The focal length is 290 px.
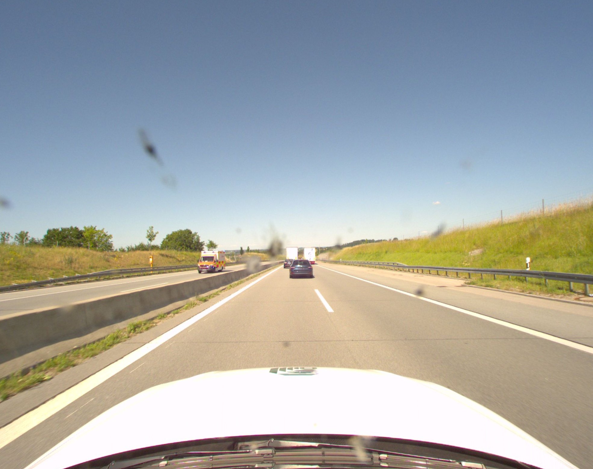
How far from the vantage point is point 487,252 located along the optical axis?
70.8 feet

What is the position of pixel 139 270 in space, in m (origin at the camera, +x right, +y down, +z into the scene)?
(-20.72, 4.70, 37.61)

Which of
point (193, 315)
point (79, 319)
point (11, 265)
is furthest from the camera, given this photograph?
point (11, 265)

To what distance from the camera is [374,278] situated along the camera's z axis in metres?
21.3

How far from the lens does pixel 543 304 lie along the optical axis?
29.5 feet

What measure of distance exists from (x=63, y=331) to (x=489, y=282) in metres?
17.4

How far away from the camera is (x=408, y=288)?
1391cm

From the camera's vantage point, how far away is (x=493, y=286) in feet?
44.2

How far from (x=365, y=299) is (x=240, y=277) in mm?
11232

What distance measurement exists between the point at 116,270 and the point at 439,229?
35.7m

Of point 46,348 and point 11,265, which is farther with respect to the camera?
point 11,265

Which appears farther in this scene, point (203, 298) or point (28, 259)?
point (28, 259)

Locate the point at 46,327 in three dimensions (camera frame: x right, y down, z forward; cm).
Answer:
(-398, 146, 443)

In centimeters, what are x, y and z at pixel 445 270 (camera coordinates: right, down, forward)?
(1079, 265, 2128)

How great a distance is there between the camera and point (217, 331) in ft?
19.5

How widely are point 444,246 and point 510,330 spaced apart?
2573 centimetres

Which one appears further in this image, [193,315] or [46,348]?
[193,315]

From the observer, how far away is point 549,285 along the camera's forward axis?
1143 cm

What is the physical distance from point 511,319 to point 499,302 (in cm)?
289

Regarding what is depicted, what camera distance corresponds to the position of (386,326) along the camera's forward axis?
20.6 ft

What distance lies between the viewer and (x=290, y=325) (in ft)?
21.1

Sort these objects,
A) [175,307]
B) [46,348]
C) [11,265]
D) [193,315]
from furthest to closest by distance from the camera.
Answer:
[11,265] > [175,307] > [193,315] > [46,348]

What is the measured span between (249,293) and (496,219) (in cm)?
2468
